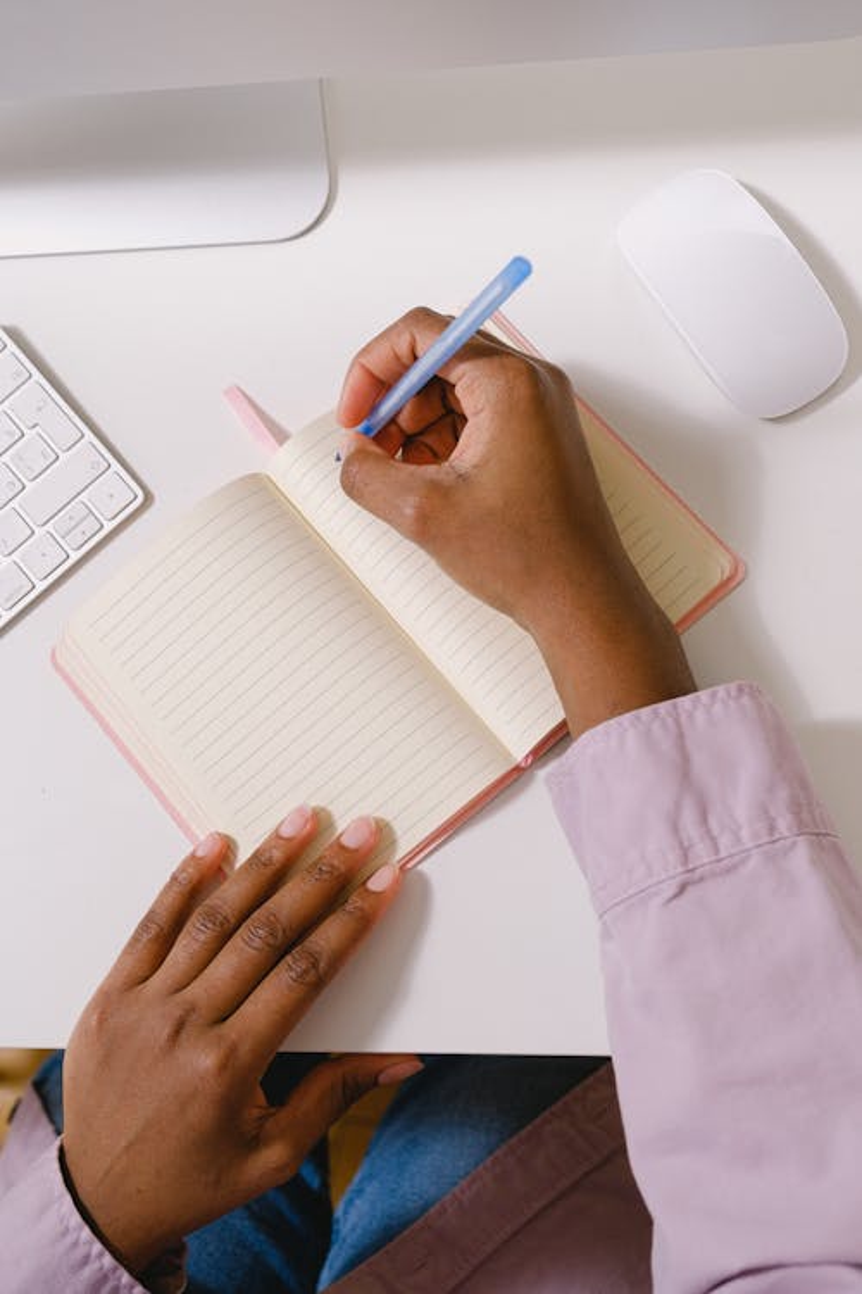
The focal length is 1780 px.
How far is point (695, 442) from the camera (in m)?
0.76
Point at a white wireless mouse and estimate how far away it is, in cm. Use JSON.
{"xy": [737, 292], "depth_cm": 76.1}
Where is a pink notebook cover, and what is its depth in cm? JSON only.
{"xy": [549, 739], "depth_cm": 71.3}
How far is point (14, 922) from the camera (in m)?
0.71
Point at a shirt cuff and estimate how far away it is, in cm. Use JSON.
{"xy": [681, 791], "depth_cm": 65.7}
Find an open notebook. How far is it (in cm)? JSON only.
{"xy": [338, 654], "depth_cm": 72.2}
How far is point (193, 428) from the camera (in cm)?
77.0
